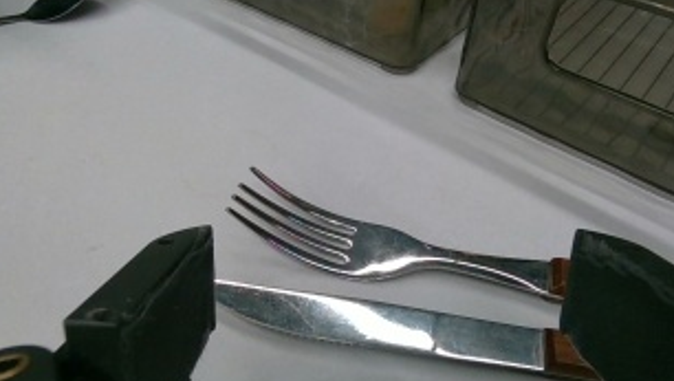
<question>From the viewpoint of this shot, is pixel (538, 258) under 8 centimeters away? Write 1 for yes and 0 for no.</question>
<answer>0</answer>
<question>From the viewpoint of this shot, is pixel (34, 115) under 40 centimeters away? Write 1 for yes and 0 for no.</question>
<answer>1</answer>
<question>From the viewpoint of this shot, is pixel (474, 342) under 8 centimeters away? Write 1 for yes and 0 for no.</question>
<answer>0</answer>
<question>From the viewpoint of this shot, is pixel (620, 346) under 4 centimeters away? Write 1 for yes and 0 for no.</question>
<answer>0</answer>
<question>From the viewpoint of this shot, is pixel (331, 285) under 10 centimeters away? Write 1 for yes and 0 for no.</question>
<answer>0</answer>
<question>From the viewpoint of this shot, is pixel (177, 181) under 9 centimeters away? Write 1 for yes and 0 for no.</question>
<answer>0</answer>
